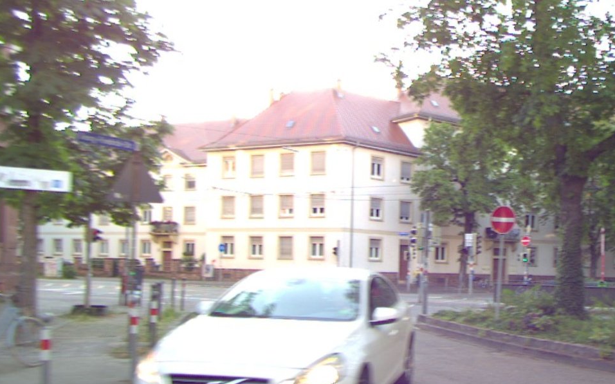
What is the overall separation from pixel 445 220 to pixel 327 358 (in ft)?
158

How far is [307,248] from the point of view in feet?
155

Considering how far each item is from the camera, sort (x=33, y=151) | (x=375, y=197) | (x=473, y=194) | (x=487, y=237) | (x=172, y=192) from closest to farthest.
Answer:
1. (x=33, y=151)
2. (x=473, y=194)
3. (x=375, y=197)
4. (x=487, y=237)
5. (x=172, y=192)

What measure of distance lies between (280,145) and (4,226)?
2958cm

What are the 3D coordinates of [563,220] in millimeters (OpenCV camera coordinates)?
(5811, 584, 13727)

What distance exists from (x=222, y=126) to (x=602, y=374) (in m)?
58.0

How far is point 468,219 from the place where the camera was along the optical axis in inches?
1906

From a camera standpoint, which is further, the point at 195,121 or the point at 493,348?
the point at 195,121

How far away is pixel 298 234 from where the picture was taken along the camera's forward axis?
157 feet

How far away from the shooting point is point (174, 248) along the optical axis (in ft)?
203

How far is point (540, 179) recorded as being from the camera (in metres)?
14.6

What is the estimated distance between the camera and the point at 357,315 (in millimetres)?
5720

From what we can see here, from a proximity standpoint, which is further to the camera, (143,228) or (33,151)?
(143,228)

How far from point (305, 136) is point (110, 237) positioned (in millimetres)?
27870

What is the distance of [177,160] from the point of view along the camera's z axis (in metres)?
62.5

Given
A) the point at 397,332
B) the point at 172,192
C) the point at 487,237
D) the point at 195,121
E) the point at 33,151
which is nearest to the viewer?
the point at 397,332

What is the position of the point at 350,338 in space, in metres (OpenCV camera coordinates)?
(0.37, 1.18, 5.30)

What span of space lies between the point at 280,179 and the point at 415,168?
34.6 feet

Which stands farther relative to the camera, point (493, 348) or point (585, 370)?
point (493, 348)

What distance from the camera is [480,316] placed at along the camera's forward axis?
13.8 m

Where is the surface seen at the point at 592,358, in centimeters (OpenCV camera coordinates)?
(465, 260, 962)

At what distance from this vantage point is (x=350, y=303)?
6.86 m

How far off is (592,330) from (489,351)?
1895mm
